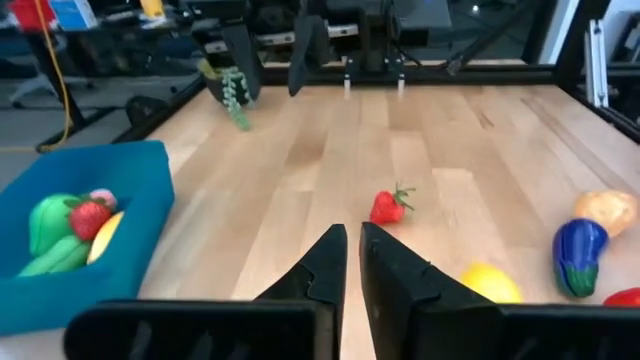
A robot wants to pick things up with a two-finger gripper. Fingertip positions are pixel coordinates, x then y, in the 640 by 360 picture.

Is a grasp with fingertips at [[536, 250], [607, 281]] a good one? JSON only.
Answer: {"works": true}

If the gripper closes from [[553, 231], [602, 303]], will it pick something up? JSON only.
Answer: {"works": true}

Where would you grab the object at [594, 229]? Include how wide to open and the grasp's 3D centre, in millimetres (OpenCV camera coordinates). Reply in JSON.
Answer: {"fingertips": [[534, 248], [611, 279]], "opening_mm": 54, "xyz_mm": [205, 66, 265]}

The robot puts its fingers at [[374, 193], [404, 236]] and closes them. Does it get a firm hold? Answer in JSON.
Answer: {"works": true}

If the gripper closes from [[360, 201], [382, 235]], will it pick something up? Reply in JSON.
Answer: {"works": false, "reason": "slips"}

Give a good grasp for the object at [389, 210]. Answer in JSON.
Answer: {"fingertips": [[363, 198], [418, 228]]}

